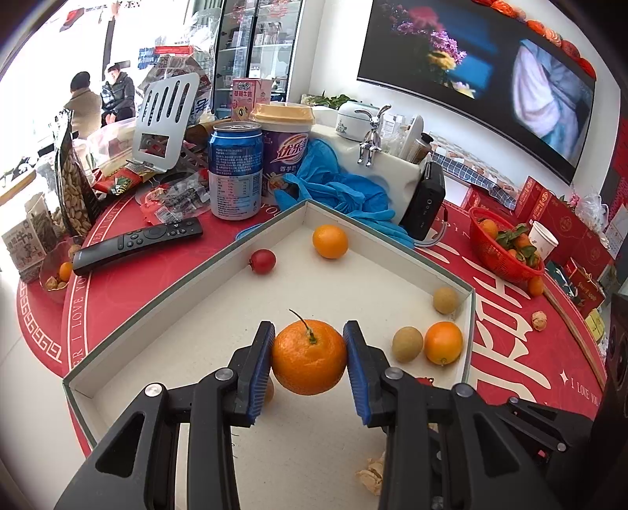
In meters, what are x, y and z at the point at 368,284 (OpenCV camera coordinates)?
(0.059, 0.016, 0.230)

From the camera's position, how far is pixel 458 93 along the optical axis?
1.09m

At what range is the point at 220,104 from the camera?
190.2 centimetres

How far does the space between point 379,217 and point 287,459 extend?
252mm

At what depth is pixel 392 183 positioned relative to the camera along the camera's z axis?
0.28 metres

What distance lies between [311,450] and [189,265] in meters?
0.19

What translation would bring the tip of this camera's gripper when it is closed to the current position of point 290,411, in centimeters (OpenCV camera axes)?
(-1.1, 5.7, 0.4)

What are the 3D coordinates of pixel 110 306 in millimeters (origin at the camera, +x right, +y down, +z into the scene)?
(-181, 35, 164)

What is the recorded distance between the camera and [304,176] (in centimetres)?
28.5

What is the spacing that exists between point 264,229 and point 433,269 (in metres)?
0.17

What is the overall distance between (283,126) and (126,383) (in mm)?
287

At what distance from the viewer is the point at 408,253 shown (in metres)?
0.23

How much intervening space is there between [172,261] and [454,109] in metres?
1.89

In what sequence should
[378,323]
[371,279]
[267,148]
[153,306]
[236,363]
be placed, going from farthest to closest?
[267,148] > [371,279] > [378,323] > [153,306] > [236,363]

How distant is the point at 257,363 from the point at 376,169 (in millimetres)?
269

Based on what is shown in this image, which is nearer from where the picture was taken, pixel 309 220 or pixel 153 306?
pixel 153 306

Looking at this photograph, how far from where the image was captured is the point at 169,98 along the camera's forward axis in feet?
0.72

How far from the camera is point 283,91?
1.55m

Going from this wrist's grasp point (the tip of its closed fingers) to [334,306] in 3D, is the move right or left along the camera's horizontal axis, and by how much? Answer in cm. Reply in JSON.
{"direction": "right", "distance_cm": 2.3}

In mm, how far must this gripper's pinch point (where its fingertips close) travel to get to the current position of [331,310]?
72

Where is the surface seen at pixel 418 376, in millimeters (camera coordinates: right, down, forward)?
(87, 85, 163)

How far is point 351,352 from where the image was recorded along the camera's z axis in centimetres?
9.7

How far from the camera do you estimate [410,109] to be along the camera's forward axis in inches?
55.11

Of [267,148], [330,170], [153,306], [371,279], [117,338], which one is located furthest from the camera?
[330,170]

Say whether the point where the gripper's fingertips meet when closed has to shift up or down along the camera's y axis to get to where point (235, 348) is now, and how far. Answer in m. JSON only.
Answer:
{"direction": "down", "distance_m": 0.023}

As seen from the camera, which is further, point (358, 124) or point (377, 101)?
point (377, 101)

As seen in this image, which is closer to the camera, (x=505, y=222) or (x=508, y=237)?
(x=508, y=237)
